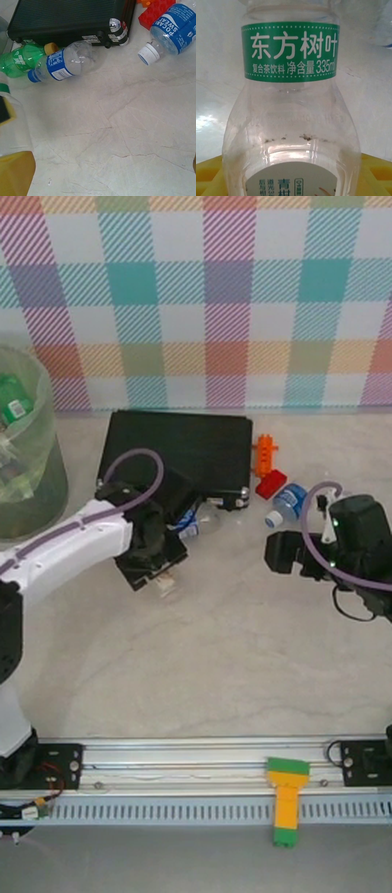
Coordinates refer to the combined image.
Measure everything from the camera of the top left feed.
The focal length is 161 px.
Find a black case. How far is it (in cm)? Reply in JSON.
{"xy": [64, 18], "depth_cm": 31.3}
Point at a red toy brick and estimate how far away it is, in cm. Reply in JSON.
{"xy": [156, 10], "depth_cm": 28.8}
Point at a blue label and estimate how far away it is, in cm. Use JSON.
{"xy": [57, 64], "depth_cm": 29.8}
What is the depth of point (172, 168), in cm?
22.9
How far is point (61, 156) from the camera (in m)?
0.30
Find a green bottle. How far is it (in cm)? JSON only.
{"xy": [21, 61], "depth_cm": 34.5}
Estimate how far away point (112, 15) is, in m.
0.27
